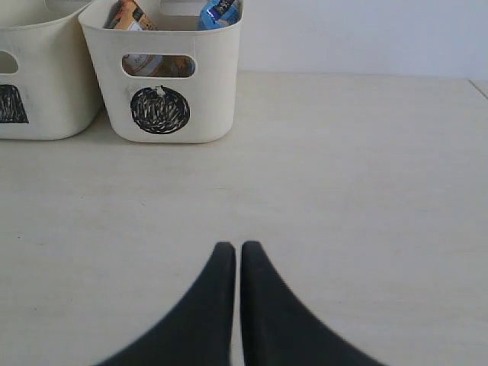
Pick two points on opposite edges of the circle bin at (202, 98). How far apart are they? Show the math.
Actual span ≈ 15.6 cm
Edges: (96, 71), (236, 71)
Span in pixels = 236 - 96 = 140 px
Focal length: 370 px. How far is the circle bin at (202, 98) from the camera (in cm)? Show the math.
Distance from the camera = focal length × actual span / span in pixels = 370 × 15.6 / 140 = 41.2 cm
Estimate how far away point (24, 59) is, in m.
0.399
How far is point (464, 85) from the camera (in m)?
0.631
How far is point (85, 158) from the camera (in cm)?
44.6
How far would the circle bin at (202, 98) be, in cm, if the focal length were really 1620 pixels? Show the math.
Distance from the camera = focal length × actual span / span in pixels = 1620 × 15.6 / 140 = 180.5 cm
